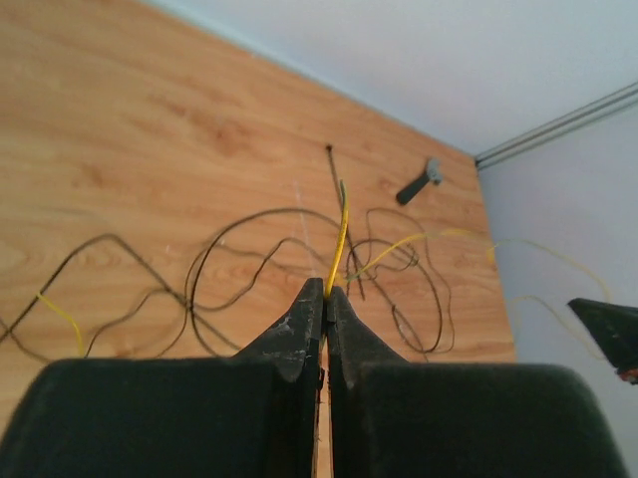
Tell me the distance between the surface at (235,336) and the surface at (572,286). Give it in millimetres. A rough figure will do. Digits only.
751
What's the camera depth reading for the surface at (235,336)? Give it in millimetres. A rough figure will do. Digits only.
430
How much more remote from the camera is the surface at (446,309) than the surface at (121,281)? Give it in millimetres. A rough figure will do. Digits only.
343
